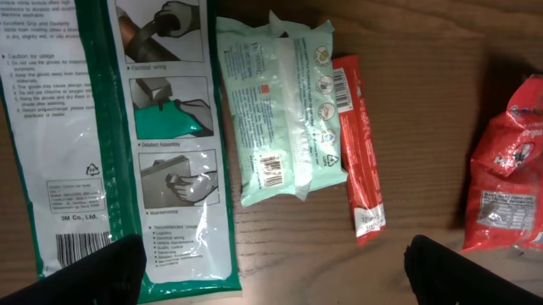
Splitting the image down the middle, would the left piece hold less or more of the red stick packet seen at (357, 142) than the right piece?
Answer:
Less.
To tow the red bag seen at (504, 212) closer to the centre of the photo, which side of it should the rope be tied to, left or right?
Answer:
Left.
In a 1x2 grid whose cells are indexed by increasing x, which cell contains the red bag seen at (504, 212), column 0 or column 1?
Answer:
Column 1.
